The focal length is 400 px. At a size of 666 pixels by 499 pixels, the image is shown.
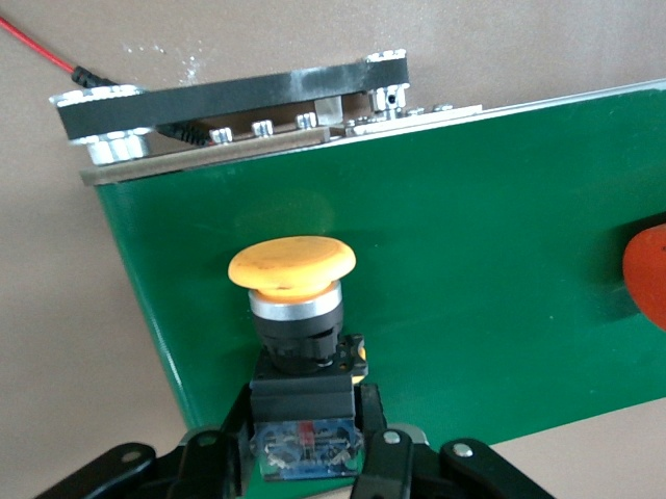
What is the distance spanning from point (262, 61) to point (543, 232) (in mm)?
143

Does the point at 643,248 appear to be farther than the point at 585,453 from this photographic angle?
No

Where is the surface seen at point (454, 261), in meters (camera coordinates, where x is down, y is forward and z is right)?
(0.003, 0.156, 0.046)

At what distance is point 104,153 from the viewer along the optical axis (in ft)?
0.416

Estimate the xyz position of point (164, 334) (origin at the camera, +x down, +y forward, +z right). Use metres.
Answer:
(0.030, 0.149, -0.064)

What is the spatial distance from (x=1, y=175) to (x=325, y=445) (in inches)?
7.25

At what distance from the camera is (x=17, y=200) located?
18.5cm

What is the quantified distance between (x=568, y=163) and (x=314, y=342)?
0.380 ft

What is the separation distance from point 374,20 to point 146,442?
26.3cm

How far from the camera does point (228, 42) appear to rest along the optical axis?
179mm

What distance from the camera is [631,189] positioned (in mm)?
160

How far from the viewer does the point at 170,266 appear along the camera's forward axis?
0.140m

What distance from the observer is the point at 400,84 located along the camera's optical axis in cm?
16.0

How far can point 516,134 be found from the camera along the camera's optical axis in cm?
14.3

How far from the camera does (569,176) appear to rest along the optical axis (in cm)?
15.3

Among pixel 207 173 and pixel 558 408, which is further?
pixel 558 408

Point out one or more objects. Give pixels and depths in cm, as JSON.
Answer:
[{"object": "yellow-capped button", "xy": [292, 265], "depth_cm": 11.6}]

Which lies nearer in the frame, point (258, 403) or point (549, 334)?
point (258, 403)
